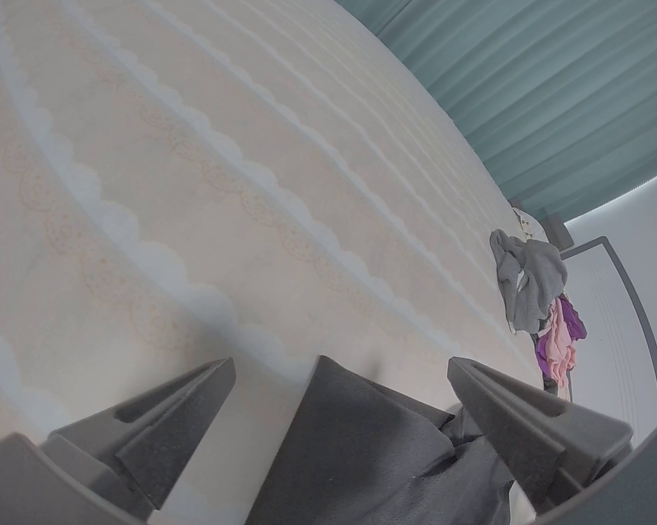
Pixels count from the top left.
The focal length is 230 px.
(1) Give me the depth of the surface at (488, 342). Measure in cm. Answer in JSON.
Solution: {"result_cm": 24.9}
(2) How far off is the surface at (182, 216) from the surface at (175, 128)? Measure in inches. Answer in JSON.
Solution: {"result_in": 2.3}
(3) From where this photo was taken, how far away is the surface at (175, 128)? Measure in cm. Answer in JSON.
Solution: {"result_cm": 11.1}
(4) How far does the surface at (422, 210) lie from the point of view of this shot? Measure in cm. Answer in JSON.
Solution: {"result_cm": 25.6}
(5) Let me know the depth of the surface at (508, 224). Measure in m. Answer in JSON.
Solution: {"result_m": 0.668}
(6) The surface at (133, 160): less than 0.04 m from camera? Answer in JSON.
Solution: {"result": false}
